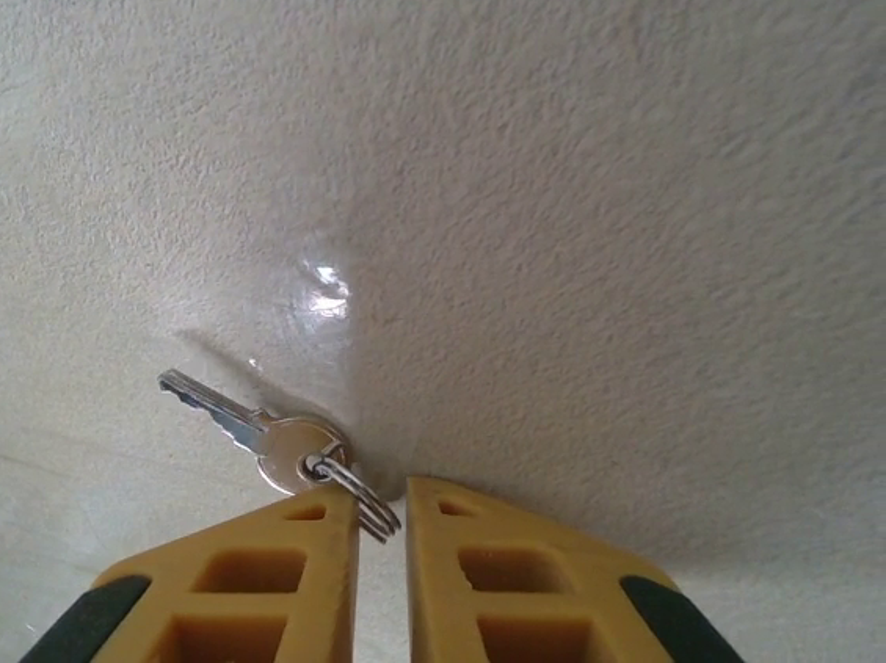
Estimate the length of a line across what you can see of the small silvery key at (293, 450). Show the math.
Actual span ≈ 3.6 cm
Endpoints: (159, 383), (372, 490)
Span in the image = sqrt((372 - 159)^2 + (490 - 383)^2) = 238 px
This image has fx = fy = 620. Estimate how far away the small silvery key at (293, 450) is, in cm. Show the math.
Distance = focal length * actual span / span in the image = 620 * 3.6 / 238 = 9.4 cm
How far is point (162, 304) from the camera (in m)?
0.088
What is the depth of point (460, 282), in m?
0.067
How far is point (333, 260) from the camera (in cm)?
7.2
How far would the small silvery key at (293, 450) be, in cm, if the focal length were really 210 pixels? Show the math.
Distance = focal length * actual span / span in the image = 210 * 3.6 / 238 = 3.2 cm
